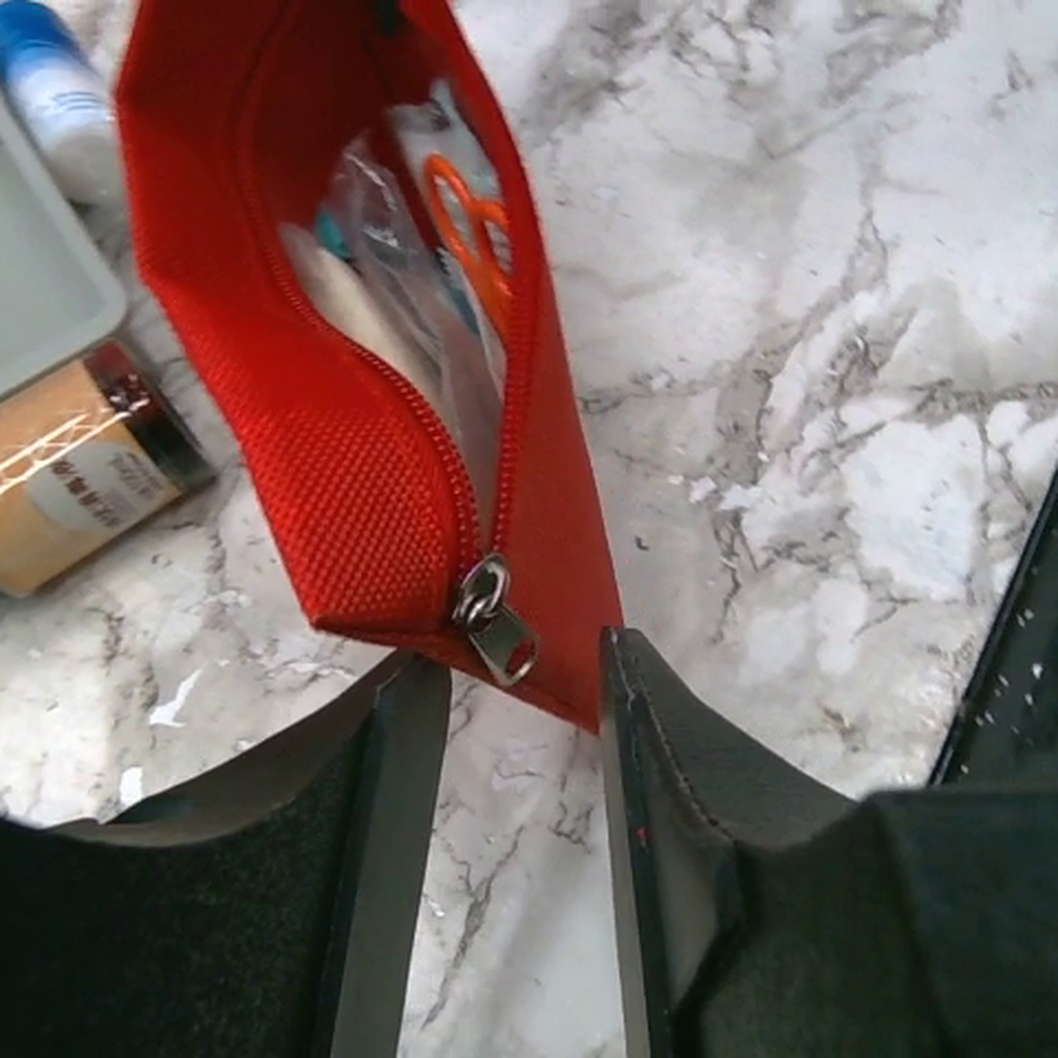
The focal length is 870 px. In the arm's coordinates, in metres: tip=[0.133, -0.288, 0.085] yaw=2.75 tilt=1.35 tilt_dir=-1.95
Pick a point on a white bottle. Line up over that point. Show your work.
White bottle: pixel (58, 93)
Spot straight below the gripper: (521, 647)
Offset right in the image: about -0.156 m
Offset up in the image: about 0.204 m
Image right, in the arm's axes = (cos(yaw), sin(yaw)) = (cos(2.75), sin(2.75)) = (-0.924, 0.382)
Image up, in the arm's axes = (-sin(yaw), cos(yaw)) = (-0.382, -0.924)
Move = offset right * image right + offset up * image up = -0.156 * (-0.924, 0.382) + 0.204 * (-0.382, -0.924) = (0.066, -0.248) m
Goal = tip + move = (0.133, -0.288) + (0.066, -0.248) = (0.199, -0.536) m
Length of the move = sqrt(0.066^2 + (-0.248)^2) = 0.257 m
Already lined up (within 0.02 m)? 0.257 >= 0.02, so no
